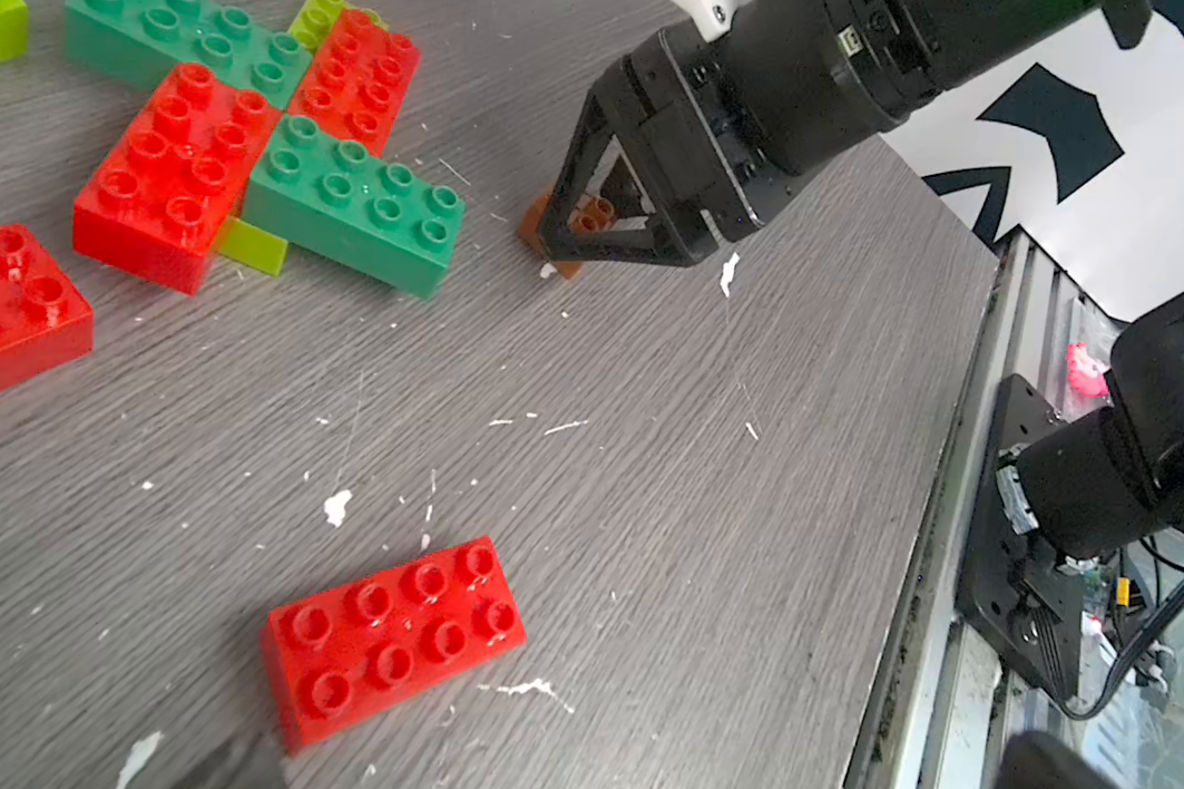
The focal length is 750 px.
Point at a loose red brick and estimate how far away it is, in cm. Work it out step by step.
Location: (393, 634)
Endpoints: (272, 686), (513, 598)
Size in pixels = sqrt((513 - 272)**2 + (686 - 598)**2) = 257 px
True size ~ 6.4 cm
Depth = focal length * true size / size in pixels = 750 * 6.4 / 257 = 18.7 cm
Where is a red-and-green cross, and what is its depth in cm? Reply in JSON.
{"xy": [253, 132], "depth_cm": 23.7}
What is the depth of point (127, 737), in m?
0.174
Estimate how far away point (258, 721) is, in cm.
19.0
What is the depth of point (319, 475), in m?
0.230
